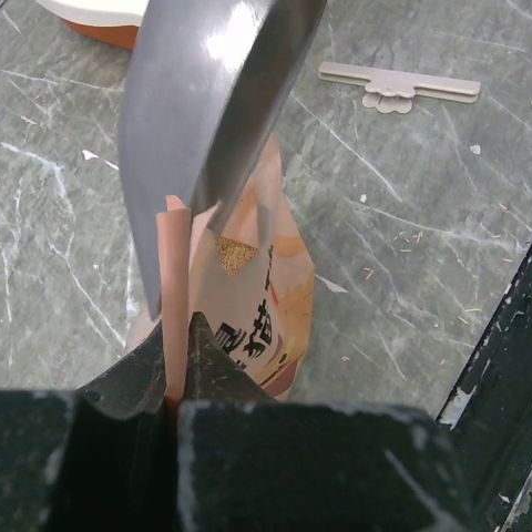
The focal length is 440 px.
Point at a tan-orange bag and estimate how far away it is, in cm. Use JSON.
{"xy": [253, 272], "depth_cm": 19.2}
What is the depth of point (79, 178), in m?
0.476
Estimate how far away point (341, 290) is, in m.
0.370
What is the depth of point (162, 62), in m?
0.115
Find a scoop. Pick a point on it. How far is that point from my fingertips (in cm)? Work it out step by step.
Where the fingertips would meet: at (188, 320), depth ≈ 14.9 cm
Scoop: at (215, 63), depth ≈ 10.7 cm
Forward = object depth − fingertip depth = 10.7 − 14.9 = -4.2 cm
Right of the fingertips ≈ 0.8 cm
Down from the fingertips ≈ -6.9 cm
Total distance = √(forward² + right² + down²) = √((-4.2)² + 0.8² + (-6.9)²) = 8.1 cm
